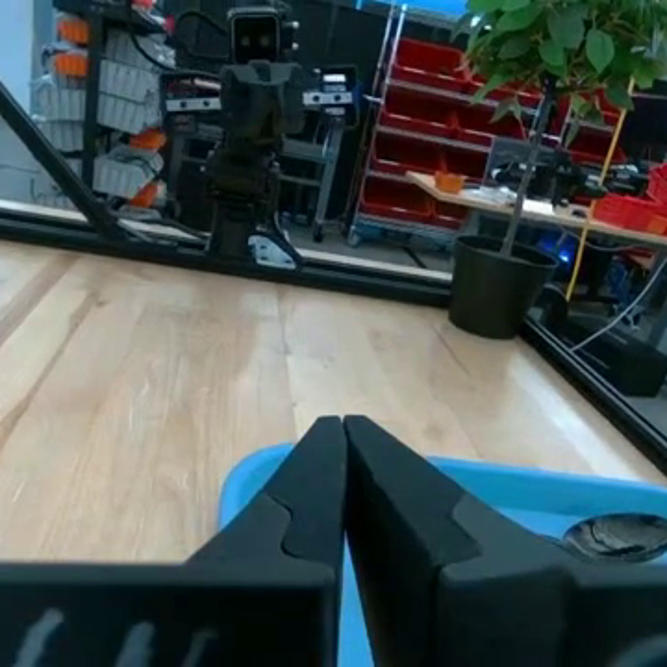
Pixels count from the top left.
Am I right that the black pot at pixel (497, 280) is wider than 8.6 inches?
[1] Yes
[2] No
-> 2
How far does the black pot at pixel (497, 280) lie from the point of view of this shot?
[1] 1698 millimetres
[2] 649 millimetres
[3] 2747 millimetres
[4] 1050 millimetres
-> 2
